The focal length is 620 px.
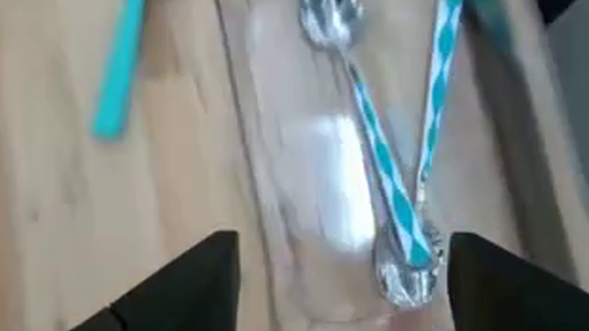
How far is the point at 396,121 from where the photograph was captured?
0.40m

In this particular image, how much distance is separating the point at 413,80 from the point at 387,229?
0.10 metres

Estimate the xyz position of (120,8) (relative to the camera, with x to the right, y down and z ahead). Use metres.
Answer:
(-0.119, -0.107, 0.414)

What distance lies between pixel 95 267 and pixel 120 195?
48 millimetres

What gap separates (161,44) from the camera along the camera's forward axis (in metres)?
0.41

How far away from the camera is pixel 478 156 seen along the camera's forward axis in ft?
1.30

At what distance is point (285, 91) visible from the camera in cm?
40.5

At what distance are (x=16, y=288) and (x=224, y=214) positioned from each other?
0.462 ft

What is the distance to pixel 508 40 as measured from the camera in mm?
392

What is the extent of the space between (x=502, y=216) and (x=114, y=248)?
0.25 meters

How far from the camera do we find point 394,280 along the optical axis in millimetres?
388

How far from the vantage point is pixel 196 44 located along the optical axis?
41.0cm

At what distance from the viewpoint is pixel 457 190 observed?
1.292 feet

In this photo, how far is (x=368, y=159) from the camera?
398 mm

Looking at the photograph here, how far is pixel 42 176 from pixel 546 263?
0.33 metres

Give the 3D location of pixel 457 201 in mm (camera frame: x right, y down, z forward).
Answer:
(104, 23, 393)

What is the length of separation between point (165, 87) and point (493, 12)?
22.1 cm

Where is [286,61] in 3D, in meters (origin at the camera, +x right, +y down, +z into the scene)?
(-0.005, -0.070, 0.408)
